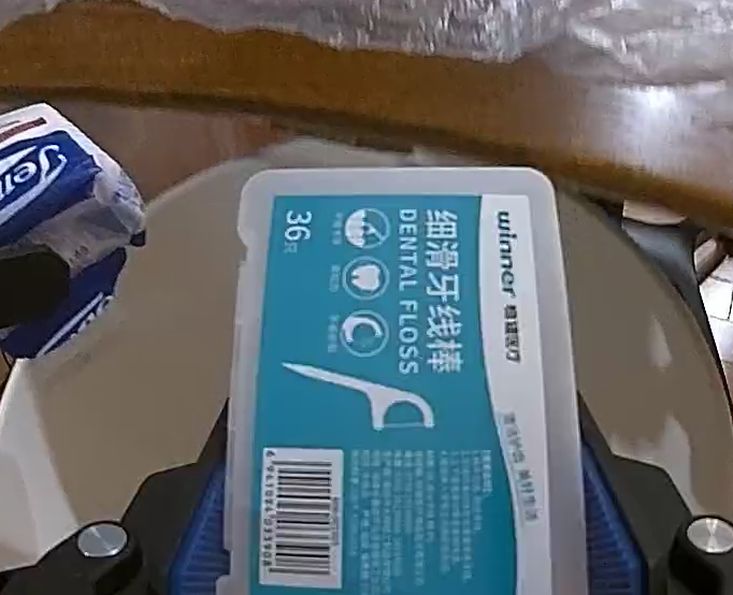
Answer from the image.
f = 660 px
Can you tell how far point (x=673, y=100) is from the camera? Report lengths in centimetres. 14.2 cm.
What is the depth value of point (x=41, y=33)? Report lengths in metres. 0.225 m.
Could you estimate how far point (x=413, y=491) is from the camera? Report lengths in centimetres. 9.3 cm.
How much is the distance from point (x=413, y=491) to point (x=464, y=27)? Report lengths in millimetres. 128 mm.
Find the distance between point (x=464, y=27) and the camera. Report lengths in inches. 6.6 in.
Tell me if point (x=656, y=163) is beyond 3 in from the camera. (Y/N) Y.
